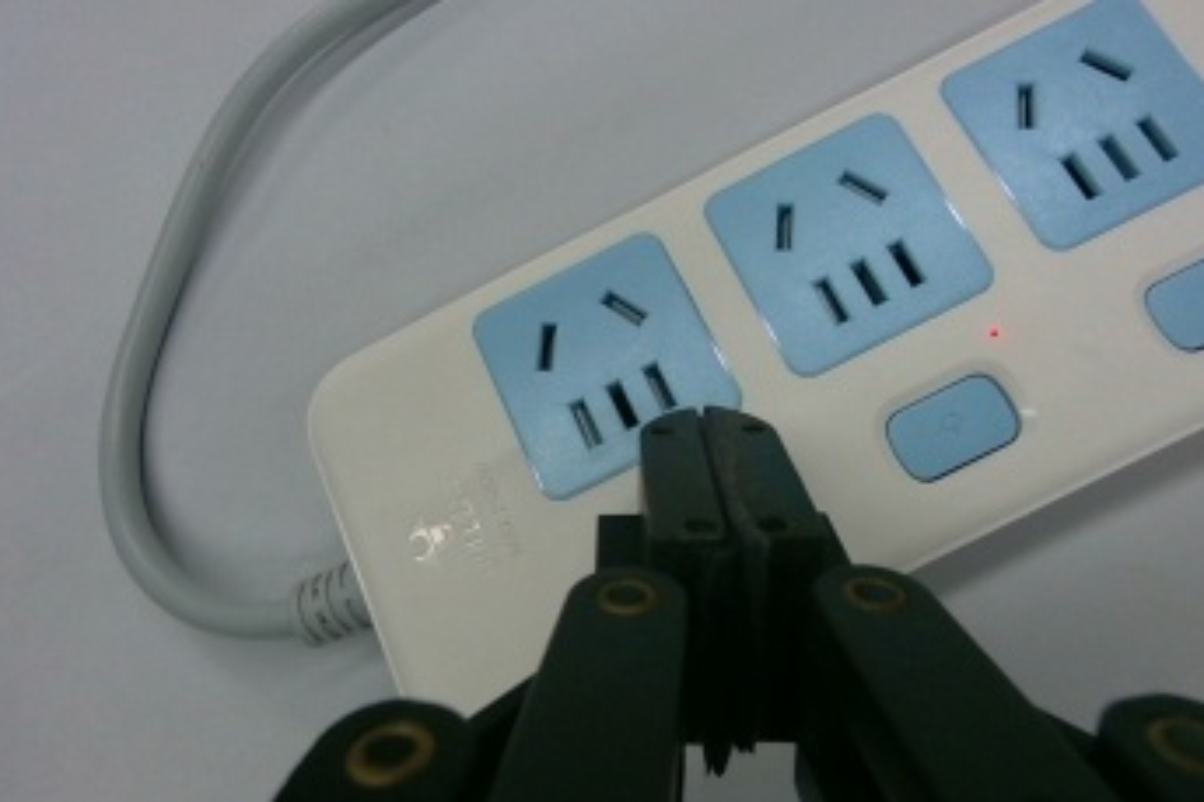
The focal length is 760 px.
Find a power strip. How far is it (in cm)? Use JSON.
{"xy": [1044, 253], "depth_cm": 11.3}
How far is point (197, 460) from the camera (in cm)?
16.0
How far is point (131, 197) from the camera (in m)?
0.178
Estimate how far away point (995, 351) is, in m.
0.111
